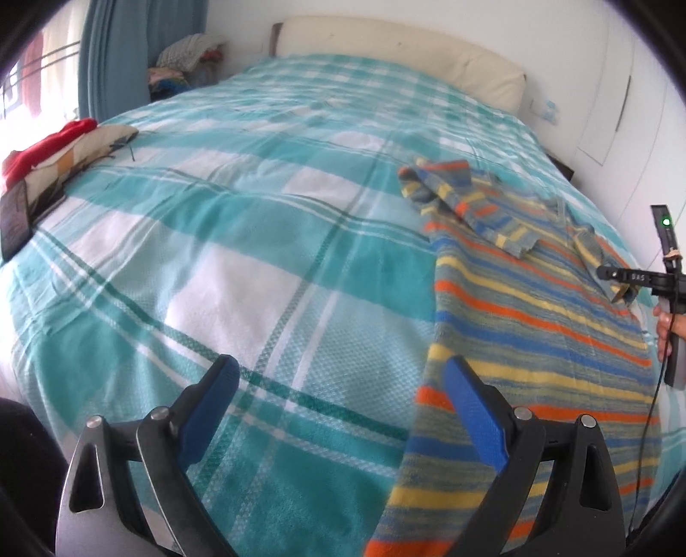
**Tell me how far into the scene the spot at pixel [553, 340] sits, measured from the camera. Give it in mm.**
about 159 millimeters

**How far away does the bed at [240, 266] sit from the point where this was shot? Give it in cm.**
about 17.6 centimeters

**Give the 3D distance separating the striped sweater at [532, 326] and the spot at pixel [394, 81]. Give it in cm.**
about 143.1 centimeters

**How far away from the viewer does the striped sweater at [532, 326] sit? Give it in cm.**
about 16.6 centimeters

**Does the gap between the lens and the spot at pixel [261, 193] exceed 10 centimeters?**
yes

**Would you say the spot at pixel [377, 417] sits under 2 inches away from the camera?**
no

